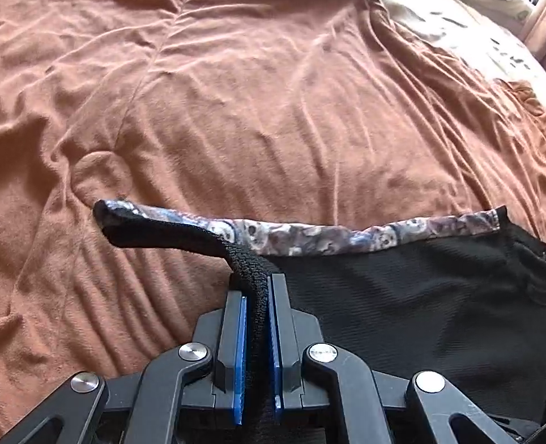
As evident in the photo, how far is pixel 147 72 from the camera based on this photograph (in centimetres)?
31.6

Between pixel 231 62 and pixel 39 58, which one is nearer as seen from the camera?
pixel 39 58

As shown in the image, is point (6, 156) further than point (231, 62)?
No

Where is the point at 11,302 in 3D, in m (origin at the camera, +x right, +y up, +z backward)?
(-0.187, -0.064, -0.194)

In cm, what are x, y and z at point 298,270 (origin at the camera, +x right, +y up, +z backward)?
(2.1, -3.9, -27.7)

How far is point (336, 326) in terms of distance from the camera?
10.31 inches

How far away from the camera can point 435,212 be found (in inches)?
14.16

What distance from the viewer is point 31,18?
27.9 cm

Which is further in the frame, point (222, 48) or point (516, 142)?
point (516, 142)

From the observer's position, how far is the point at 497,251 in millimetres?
350

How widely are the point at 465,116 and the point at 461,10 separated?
808 mm

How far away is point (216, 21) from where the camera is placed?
406 millimetres

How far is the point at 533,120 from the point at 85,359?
2.868 ft

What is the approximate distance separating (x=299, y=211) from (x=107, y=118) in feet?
0.638

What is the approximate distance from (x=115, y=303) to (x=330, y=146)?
0.249 metres

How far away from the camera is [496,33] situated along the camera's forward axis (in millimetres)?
944

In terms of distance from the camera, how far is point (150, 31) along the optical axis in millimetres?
354

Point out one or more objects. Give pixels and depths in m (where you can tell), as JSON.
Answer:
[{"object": "black knit shirt", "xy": [449, 299], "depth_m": 0.308}, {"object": "brown blanket", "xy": [81, 95], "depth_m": 0.274}, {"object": "patterned trim band", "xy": [336, 239]}]
